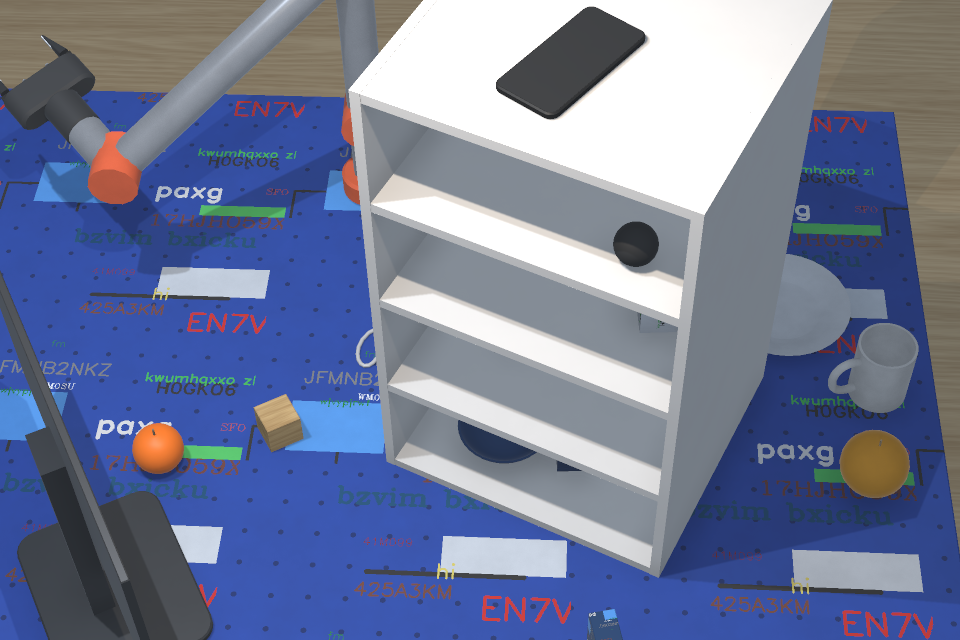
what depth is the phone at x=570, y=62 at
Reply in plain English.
About 1.53 meters.
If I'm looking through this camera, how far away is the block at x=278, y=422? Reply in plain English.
About 1.96 meters from the camera.
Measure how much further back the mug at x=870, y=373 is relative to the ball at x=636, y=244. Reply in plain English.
Just about 0.42 meters.
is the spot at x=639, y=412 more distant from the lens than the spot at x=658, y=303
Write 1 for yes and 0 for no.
1
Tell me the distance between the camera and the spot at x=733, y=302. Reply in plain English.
It's about 1.69 meters away.
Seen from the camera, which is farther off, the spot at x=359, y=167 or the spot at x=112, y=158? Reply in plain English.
The spot at x=112, y=158 is further away.
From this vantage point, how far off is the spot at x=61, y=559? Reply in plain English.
Its depth is about 1.89 meters.
